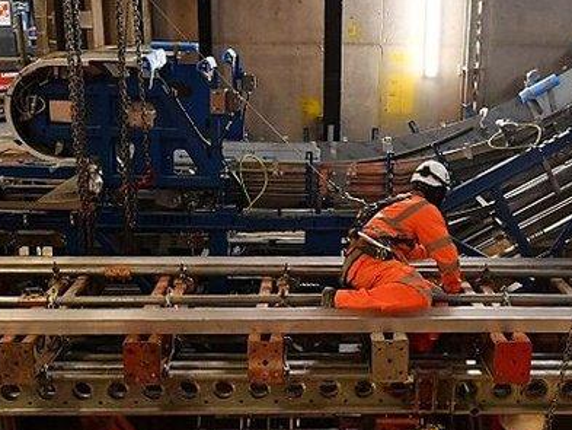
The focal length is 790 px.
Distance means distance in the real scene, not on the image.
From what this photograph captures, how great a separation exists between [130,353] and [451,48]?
8.16 m

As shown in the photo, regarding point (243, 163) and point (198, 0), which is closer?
point (243, 163)

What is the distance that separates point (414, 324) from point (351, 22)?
7.62m

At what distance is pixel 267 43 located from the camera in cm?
1140

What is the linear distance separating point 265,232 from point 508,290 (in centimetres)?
281

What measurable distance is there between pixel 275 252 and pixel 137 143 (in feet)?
5.18

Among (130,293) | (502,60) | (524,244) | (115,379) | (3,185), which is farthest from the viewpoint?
(502,60)

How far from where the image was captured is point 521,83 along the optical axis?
35.6ft

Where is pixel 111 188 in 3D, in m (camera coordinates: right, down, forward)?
(-1.52, -0.22, 7.02)

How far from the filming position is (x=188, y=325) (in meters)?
4.31

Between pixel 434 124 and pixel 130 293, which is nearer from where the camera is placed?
pixel 130 293

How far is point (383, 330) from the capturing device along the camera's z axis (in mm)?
4263

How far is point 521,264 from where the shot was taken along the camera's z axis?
539 cm

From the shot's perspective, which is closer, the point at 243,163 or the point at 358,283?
the point at 358,283

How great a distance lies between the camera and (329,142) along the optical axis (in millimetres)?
10843

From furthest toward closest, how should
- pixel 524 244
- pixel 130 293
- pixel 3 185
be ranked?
pixel 3 185 > pixel 524 244 > pixel 130 293

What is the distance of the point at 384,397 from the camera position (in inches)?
172

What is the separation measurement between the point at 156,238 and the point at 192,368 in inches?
121

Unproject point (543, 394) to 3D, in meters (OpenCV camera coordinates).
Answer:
(1.44, 1.00, 4.35)

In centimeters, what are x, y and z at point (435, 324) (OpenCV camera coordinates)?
(81, 59, 424)

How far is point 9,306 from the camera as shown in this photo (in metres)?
4.65

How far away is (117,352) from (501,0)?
7.88m

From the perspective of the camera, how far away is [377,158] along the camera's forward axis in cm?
881
